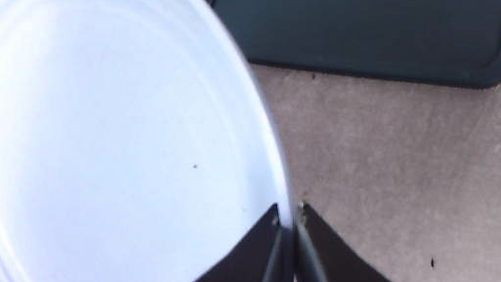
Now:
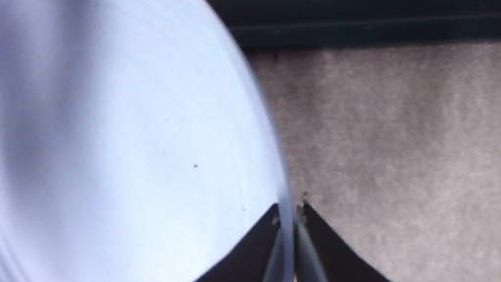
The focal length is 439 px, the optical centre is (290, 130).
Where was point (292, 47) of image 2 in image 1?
[327, 70]
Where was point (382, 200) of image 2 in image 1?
[369, 173]
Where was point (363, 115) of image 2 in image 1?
[367, 118]
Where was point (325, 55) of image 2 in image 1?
[348, 78]
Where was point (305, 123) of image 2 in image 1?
[326, 118]
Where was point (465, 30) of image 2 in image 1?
[437, 76]
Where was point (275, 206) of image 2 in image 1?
on the gripper
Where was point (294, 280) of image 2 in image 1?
on the gripper
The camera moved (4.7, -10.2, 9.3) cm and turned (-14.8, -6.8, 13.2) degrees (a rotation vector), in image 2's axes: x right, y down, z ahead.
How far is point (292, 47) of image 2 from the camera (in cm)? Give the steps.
Same point in image 1: (327, 70)
Lens distortion: small
Corrected for the turn = (327, 70) rotated by (14.8, 6.8, -13.2) degrees = (355, -68)
Parallax in y = -68 − 47 = -115 px
Pixels from centre = -68 − 130 = -198 px
Depth = (focal length × move down − pixels from centre × move ahead) ÷ parallax = (439 × (-10.2) − (-198) × 9.3) ÷ (-115) = (-4477.8 − (-1841.4)) ÷ (-115) = -2636.4 ÷ (-115) = 22.9 cm
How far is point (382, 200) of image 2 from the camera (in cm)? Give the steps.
Same point in image 1: (369, 173)
Lens distortion: small
Corrected for the turn = (369, 173) rotated by (14.8, 6.8, -13.2) degrees = (420, 33)
Parallax in y = 33 − 200 = -167 px
Pixels from centre = 33 − 130 = -97 px
Depth = (focal length × move down − pixels from centre × move ahead) ÷ parallax = (439 × (-10.2) − (-97) × 9.3) ÷ (-167) = (-4477.8 − (-902.1)) ÷ (-167) = -3575.7 ÷ (-167) = 21.4 cm
